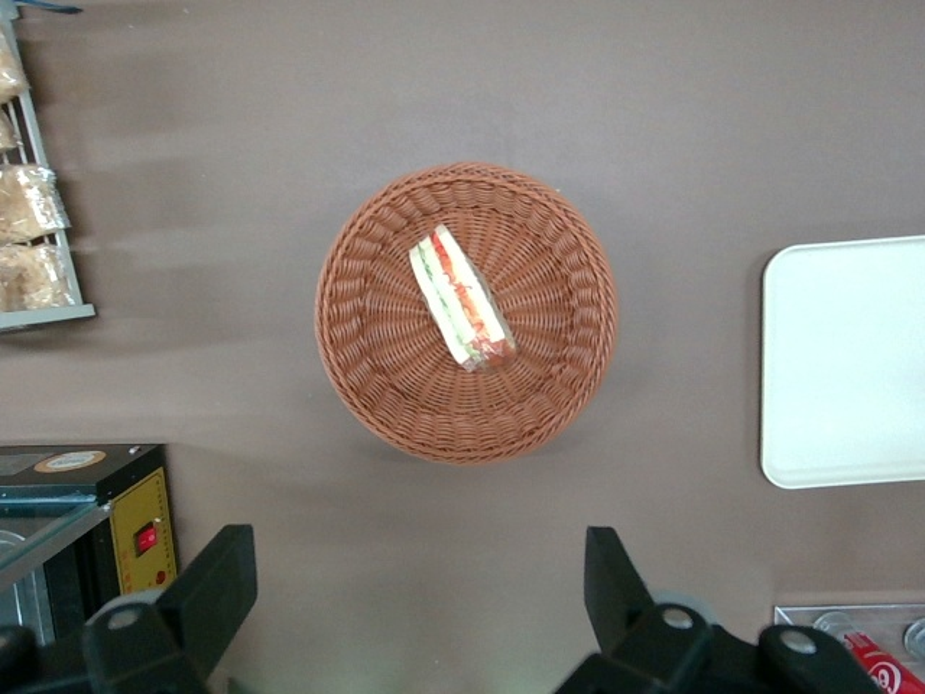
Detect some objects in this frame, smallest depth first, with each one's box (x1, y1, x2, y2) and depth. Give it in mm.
1. wrapped sandwich: [409, 224, 516, 372]; 479 mm
2. gray metal rack: [0, 0, 95, 331]; 536 mm
3. packaged bread: [0, 165, 68, 243]; 544 mm
4. packaged bread: [0, 244, 75, 311]; 552 mm
5. brown wicker basket: [315, 163, 617, 464]; 576 mm
6. white plastic tray: [762, 236, 925, 489]; 604 mm

